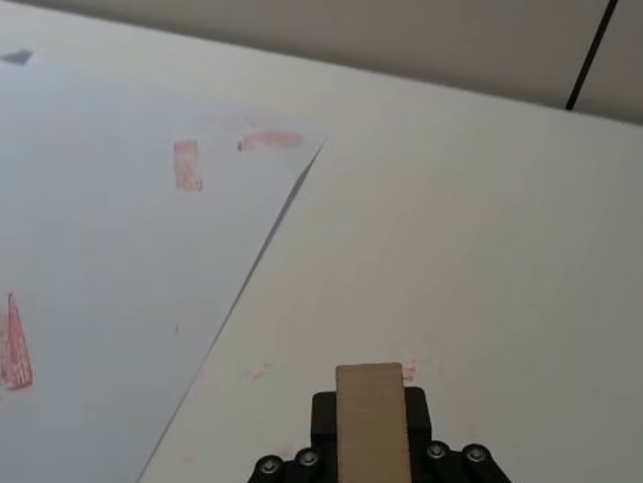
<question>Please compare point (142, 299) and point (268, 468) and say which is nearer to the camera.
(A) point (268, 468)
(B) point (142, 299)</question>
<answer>A</answer>
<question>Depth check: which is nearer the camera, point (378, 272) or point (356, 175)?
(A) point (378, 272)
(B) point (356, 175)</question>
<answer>A</answer>
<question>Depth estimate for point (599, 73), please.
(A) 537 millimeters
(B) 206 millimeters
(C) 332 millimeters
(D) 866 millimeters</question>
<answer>C</answer>
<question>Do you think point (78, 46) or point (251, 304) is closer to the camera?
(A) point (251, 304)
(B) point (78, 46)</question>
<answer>A</answer>
